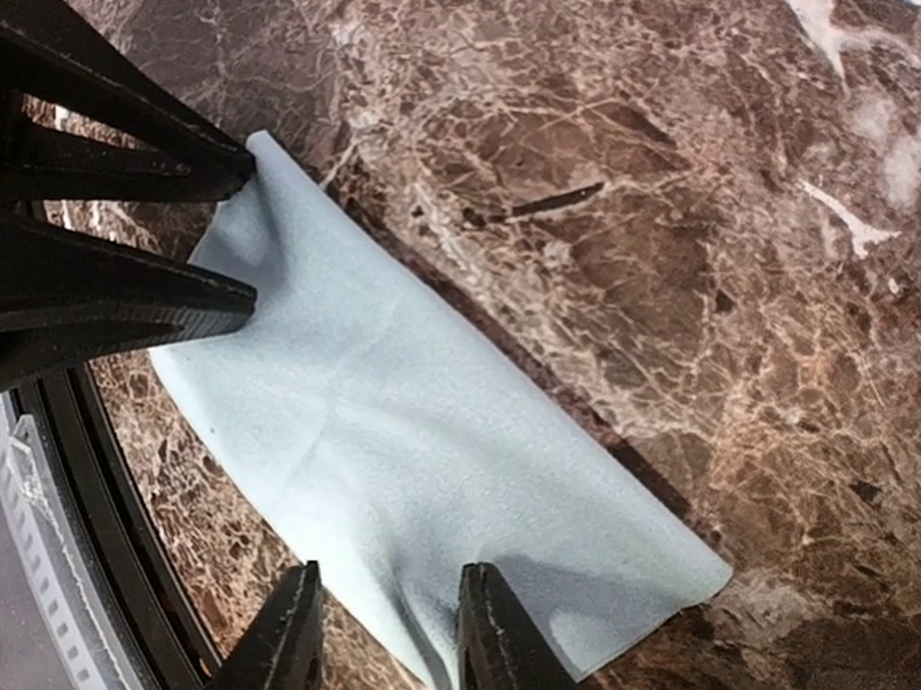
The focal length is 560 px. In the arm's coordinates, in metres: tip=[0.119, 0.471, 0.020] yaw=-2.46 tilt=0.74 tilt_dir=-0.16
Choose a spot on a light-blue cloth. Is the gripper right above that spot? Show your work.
Light-blue cloth: pixel (395, 449)
Spot straight below the gripper: (418, 571)
Offset right in the image ~ -0.004 m
Offset up in the image ~ 0.025 m
Image right, in the arm's axes = (cos(yaw), sin(yaw)) = (cos(-2.46), sin(-2.46)) = (-0.777, -0.630)
Image up, in the arm's axes = (-sin(yaw), cos(yaw)) = (0.630, -0.777)
Move = offset right * image right + offset up * image up = -0.004 * (-0.777, -0.630) + 0.025 * (0.630, -0.777) = (0.019, -0.017) m
Target = tip + move = (0.119, 0.471) + (0.019, -0.017) = (0.138, 0.454) m
Length of the move = sqrt(0.019**2 + (-0.017)**2) = 0.025 m
Lined up (within 0.02 m)? 0.025 >= 0.02, so no
